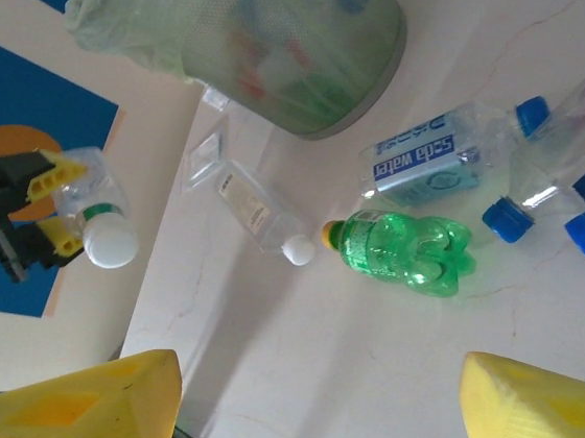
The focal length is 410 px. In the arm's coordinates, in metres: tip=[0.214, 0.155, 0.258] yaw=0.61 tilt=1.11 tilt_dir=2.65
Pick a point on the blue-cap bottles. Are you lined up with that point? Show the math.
Blue-cap bottles: pixel (426, 167)
Going straight down, the gripper lands at: (580, 405)
Gap right in the image ≈ -0.057 m
Gap up in the image ≈ 0.177 m
Image right, in the arm's axes = (cos(yaw), sin(yaw)) = (cos(0.61), sin(0.61)) = (0.820, 0.573)
Image up, in the arm's axes = (-sin(yaw), cos(yaw)) = (-0.573, 0.820)
Move = gap right × image right + gap up × image up = -0.057 × (0.820, 0.573) + 0.177 × (-0.573, 0.820) = (-0.148, 0.112) m
Goal = tip + move = (0.214, 0.155) + (-0.148, 0.112) = (0.066, 0.267) m
Distance to move = √((-0.148)² + 0.112²) = 0.186 m
Lined up (within 0.02 m)? 0.186 ≥ 0.02, so no
